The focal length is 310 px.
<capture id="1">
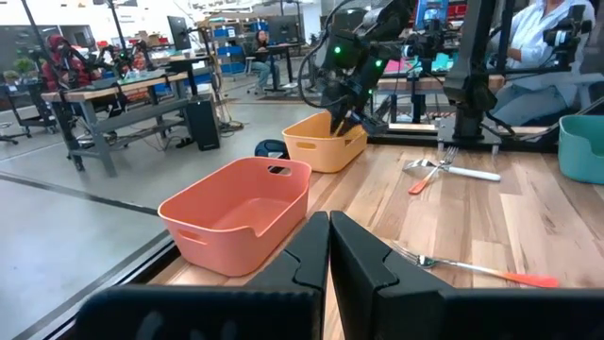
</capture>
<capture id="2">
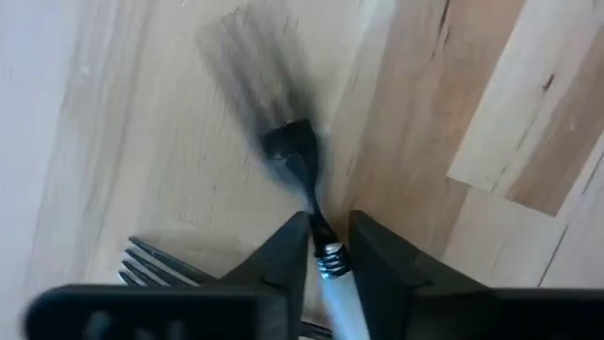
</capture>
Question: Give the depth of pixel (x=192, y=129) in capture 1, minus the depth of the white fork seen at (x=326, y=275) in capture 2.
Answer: 3398 millimeters

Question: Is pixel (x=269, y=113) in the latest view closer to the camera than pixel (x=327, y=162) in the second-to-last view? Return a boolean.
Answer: True

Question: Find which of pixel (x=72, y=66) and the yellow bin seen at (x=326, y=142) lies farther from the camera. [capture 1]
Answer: Pixel (x=72, y=66)

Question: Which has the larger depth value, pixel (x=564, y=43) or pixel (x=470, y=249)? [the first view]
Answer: Pixel (x=564, y=43)

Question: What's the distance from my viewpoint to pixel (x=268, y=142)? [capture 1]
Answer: 718 millimeters

